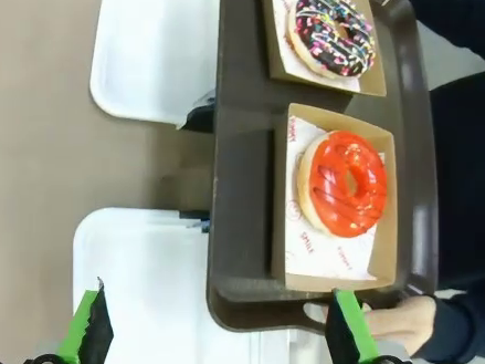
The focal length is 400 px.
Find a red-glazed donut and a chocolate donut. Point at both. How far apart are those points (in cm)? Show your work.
Red-glazed donut: pixel (344, 211), depth ≈ 30.1 cm
Chocolate donut: pixel (328, 32), depth ≈ 32.7 cm
Offset in the image plane ≈ 15.6 cm
Depth offset = 32.7 - 30.1 = 2.6 cm
Straight-line distance = sqrt(offset in the image plane^2 + depth offset^2) = sqrt(15.6^2 + 2.6^2) = 15.8 cm
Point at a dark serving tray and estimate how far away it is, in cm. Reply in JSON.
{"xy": [248, 300], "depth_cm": 29.9}
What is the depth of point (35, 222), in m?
0.443
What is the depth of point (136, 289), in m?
0.472
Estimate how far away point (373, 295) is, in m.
0.354
